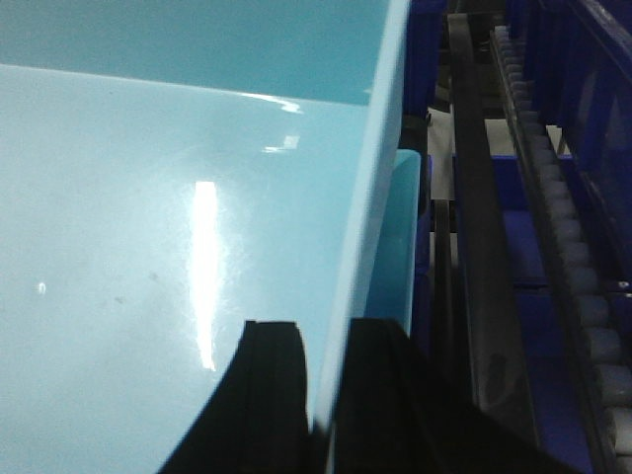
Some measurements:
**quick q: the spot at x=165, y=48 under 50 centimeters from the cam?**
yes

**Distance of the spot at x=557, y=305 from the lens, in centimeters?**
45.0 centimeters

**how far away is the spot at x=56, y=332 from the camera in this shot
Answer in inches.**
8.3 inches

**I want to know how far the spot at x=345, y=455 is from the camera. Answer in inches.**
2.8 inches

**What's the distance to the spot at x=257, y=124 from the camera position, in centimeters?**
23.1 centimeters

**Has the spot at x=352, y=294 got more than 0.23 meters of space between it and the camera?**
no

